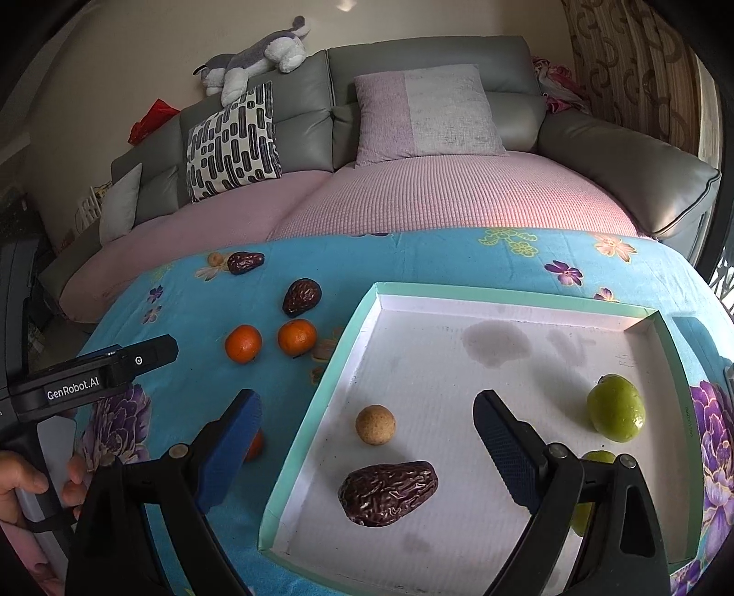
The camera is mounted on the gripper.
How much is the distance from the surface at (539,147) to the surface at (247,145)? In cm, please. Approx. 94.0 cm
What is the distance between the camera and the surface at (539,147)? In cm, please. Approx. 65.1 cm
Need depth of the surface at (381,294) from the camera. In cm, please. Approx. 25.5 cm
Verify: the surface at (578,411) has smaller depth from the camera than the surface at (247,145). Yes
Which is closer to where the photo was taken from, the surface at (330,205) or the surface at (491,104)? The surface at (330,205)
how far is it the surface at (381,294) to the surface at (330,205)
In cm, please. Approx. 31.6 cm
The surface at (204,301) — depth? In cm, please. Approx. 34.4 cm
